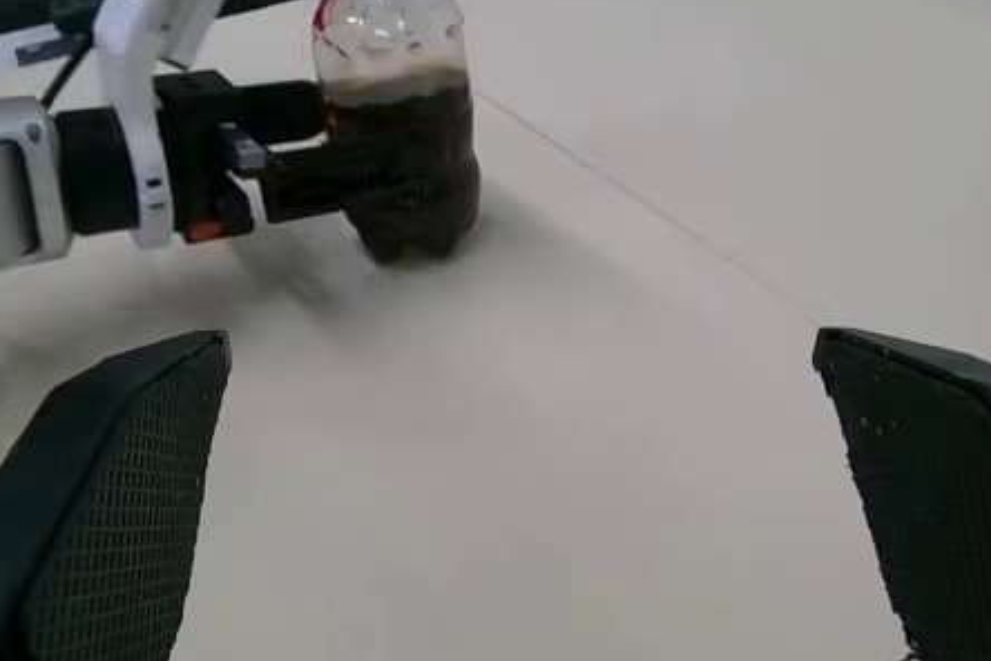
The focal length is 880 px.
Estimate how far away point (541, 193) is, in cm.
43.9
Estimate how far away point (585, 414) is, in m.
0.314
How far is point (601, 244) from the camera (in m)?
0.399
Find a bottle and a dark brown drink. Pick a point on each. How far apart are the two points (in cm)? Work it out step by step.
Bottle: pixel (389, 45), depth ≈ 33.6 cm
Dark brown drink: pixel (425, 206), depth ≈ 36.8 cm
Difference in the image plane ≈ 6.0 cm
Depth difference = 36.8 − 33.6 = 3.2 cm
Straight-line distance = √(difference in the image plane² + depth difference²) = √(6.0² + 3.2²) = 6.8 cm
